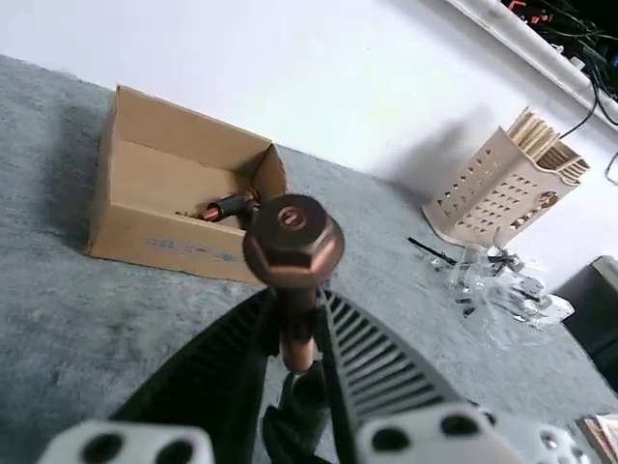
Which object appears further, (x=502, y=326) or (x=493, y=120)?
(x=493, y=120)

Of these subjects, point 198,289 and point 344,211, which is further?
point 344,211

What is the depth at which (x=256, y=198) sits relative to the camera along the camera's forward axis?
415 mm

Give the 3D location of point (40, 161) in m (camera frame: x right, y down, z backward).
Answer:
(-0.198, -0.051, -0.322)

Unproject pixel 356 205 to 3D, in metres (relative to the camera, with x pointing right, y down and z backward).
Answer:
(0.061, -0.033, -0.557)

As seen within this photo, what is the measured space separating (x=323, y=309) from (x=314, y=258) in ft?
0.079

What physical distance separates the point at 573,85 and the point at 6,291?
27.27 inches

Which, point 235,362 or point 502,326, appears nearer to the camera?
point 235,362

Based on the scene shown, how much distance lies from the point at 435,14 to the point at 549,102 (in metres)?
0.284

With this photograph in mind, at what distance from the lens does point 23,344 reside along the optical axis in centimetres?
22.7

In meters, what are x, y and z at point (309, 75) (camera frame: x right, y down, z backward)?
(0.001, -0.179, -0.504)

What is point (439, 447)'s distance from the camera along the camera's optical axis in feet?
0.234

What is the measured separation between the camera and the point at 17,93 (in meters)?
0.362

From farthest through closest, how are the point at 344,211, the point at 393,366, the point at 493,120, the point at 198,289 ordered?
the point at 493,120 > the point at 344,211 > the point at 198,289 > the point at 393,366

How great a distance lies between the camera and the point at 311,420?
136mm

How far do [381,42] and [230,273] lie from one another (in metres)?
0.334

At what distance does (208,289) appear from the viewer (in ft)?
1.057

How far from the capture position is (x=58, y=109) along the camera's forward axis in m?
0.376

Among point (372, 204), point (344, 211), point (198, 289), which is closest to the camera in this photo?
point (198, 289)

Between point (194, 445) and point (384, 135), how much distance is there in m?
0.573

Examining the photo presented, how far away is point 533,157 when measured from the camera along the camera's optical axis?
580 millimetres

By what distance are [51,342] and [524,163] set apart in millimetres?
532

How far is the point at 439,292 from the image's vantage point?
1.678ft
